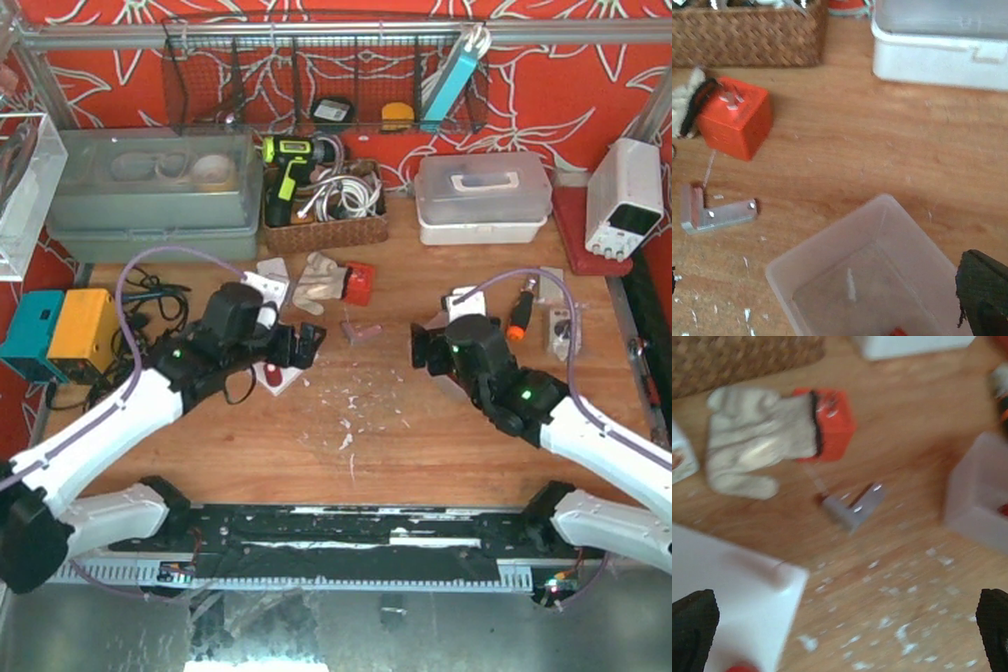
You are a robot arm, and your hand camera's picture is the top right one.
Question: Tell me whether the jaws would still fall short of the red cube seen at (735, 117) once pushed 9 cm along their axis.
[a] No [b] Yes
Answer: b

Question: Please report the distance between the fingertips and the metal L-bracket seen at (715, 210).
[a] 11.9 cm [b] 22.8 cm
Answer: b

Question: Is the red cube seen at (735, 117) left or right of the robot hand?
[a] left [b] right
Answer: a

